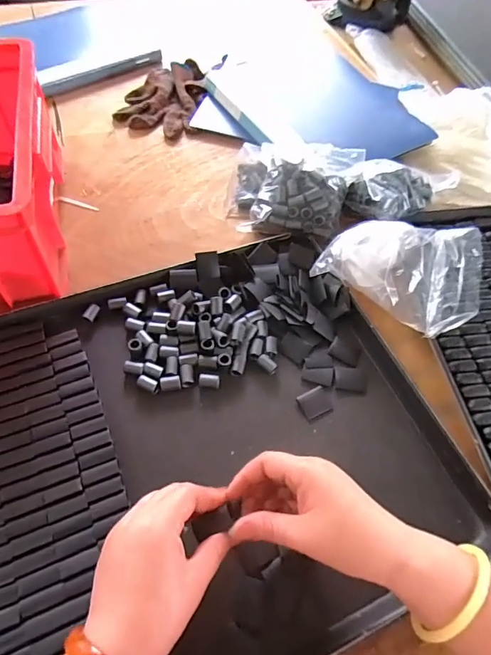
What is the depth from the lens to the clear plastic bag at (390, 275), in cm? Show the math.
Edges: (309, 272), (480, 285)
Real span across the line of sight: about 19.3 cm
Apparent span = sqrt((480 - 309)^2 + (285 - 272)^2) = 171 px
Focal length: about 440 px
Distance from the camera = focal length * real span / apparent span = 440 * 19.3 / 171 = 49.7 cm
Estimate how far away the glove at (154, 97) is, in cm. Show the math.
Edges: (196, 63), (165, 137)
Real span across the line of sight: about 13.4 cm
Apparent span = sqrt((196 - 165)^2 + (137 - 63)^2) = 80 px
Distance from the camera = focal length * real span / apparent span = 440 * 13.4 / 80 = 73.7 cm
